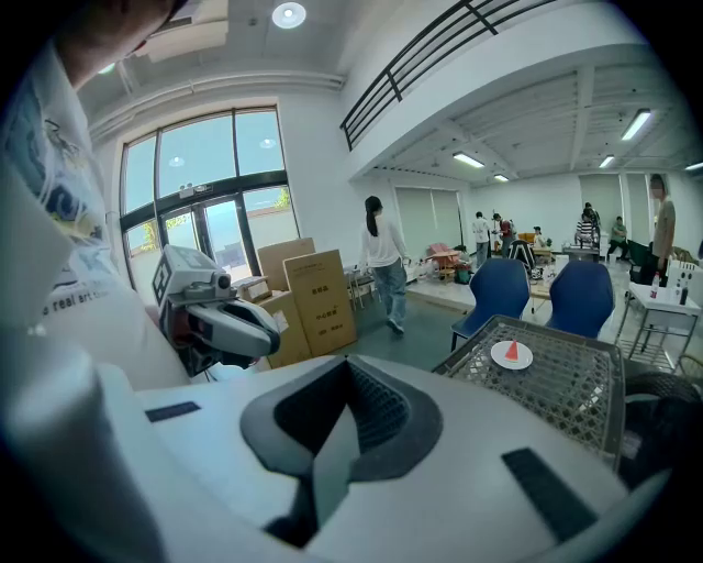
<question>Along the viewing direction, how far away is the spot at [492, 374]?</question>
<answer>0.399 m</answer>
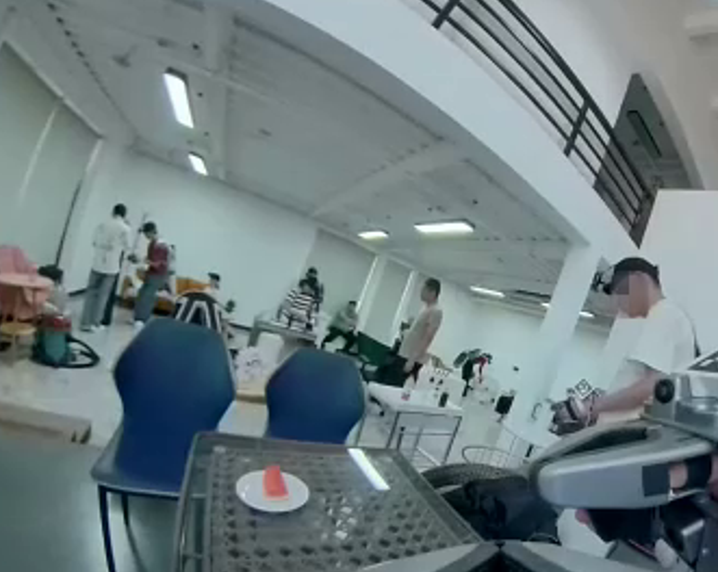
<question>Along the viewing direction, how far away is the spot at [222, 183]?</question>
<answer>6.018 m</answer>
